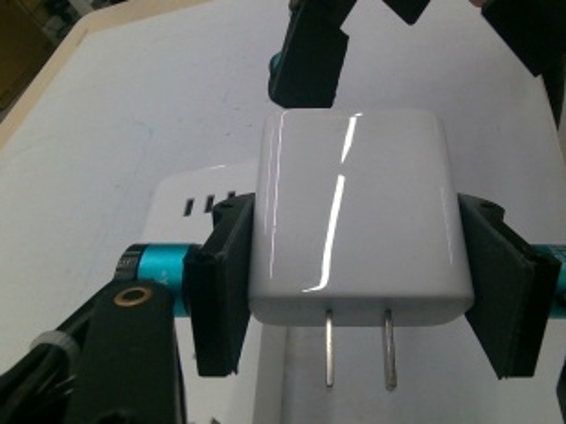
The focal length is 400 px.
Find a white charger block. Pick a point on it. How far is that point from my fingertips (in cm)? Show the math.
Where the fingertips would meet: pixel (352, 246), depth ≈ 11.4 cm
White charger block: pixel (359, 256), depth ≈ 7.7 cm
Forward = object depth − fingertip depth = 7.7 − 11.4 = -3.7 cm
Right of the fingertips ≈ -0.2 cm
Down from the fingertips ≈ -0.1 cm
Distance = √(forward² + right² + down²) = √((-3.7)² + (-0.2)² + (-0.1)²) = 3.7 cm
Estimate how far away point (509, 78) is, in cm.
26.1
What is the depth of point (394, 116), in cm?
9.3
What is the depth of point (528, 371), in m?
0.068
